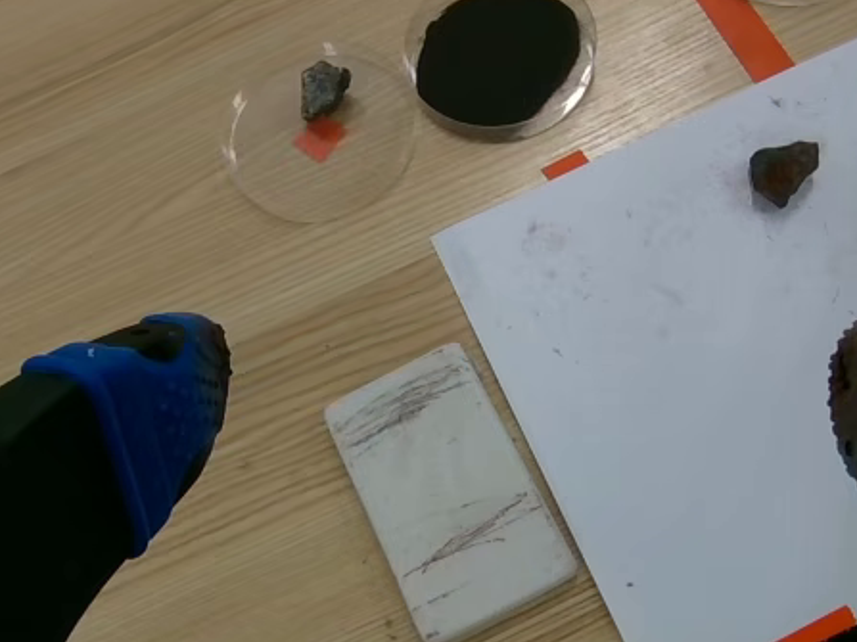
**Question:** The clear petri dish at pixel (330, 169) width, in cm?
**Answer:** 9.3

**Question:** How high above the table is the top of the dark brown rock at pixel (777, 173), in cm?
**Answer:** 1.6

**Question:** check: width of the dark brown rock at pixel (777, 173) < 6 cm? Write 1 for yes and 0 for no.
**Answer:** 1

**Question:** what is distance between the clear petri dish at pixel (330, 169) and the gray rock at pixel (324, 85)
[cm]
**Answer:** 3.7

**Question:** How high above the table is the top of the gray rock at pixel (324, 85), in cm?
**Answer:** 2.1

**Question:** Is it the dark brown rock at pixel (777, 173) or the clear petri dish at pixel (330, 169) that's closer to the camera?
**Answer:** dark brown rock

